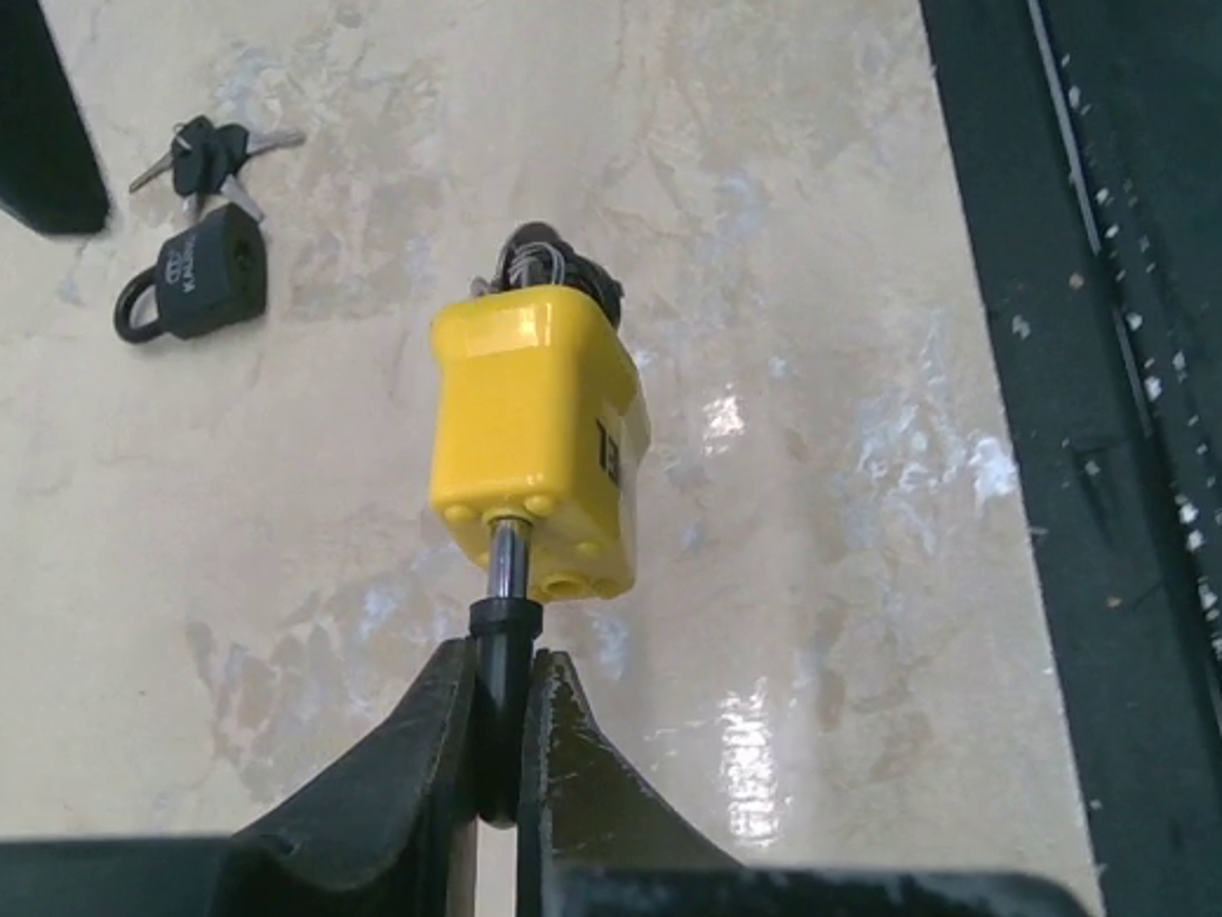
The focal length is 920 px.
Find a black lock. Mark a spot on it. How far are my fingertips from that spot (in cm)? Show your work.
Where the fingertips would meet: at (506, 669), depth ≈ 14.8 cm
Black lock: at (205, 276), depth ≈ 42.9 cm
Ahead = object depth - fingertip depth = 42.9 - 14.8 = 28.1 cm
Right of the fingertips ≈ -15.7 cm
Down from the fingertips ≈ -13.8 cm
Straight-line distance = √(ahead² + right² + down²) = √(28.1² + (-15.7)² + (-13.8)²) = 35.0 cm
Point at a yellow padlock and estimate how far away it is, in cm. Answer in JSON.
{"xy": [546, 429], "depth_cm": 13.1}
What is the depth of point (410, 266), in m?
0.417
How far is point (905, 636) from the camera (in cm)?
29.0
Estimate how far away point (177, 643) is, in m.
0.404
